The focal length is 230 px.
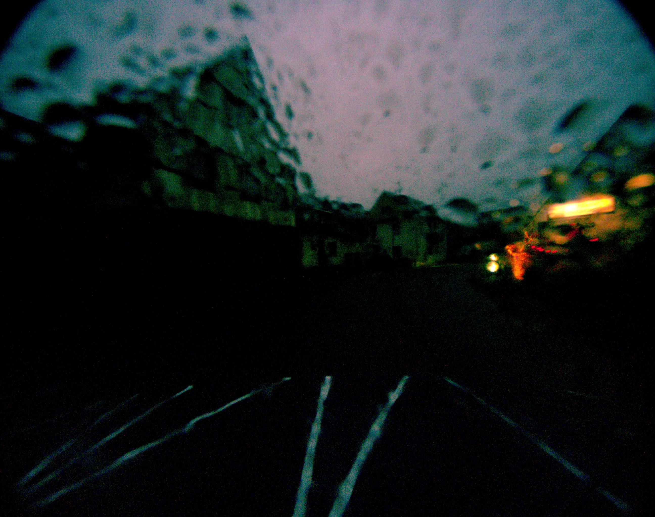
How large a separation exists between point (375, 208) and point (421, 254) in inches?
377

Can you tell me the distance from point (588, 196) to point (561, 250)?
8.87ft

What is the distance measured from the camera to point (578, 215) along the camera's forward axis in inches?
440

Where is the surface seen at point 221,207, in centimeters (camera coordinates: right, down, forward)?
(-321, -162, 692)

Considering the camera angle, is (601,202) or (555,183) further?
(555,183)

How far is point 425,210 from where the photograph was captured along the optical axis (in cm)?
3392

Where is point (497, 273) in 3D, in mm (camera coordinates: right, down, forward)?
(12865, 972, 17488)

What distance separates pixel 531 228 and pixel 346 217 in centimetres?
1994

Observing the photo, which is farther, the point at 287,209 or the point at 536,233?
the point at 536,233

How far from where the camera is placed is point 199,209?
6.24 meters

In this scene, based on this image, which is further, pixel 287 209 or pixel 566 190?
pixel 566 190

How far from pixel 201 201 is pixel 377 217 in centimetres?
3044

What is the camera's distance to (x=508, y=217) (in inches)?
1779

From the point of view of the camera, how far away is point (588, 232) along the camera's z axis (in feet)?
35.9

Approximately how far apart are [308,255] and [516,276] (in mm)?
14329

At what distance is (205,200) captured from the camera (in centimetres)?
644

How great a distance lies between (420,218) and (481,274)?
14602 millimetres

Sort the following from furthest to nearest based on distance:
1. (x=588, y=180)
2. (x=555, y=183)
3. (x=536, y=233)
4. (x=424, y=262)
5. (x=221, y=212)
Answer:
(x=424, y=262) → (x=536, y=233) → (x=555, y=183) → (x=588, y=180) → (x=221, y=212)

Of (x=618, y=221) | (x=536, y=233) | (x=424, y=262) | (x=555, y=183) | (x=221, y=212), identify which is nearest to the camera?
(x=221, y=212)

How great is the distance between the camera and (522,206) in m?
44.3

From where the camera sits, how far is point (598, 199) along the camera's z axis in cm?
1061

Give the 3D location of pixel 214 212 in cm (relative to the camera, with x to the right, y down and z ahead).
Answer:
(-333, -141, 668)

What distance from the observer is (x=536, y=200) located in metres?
12.2
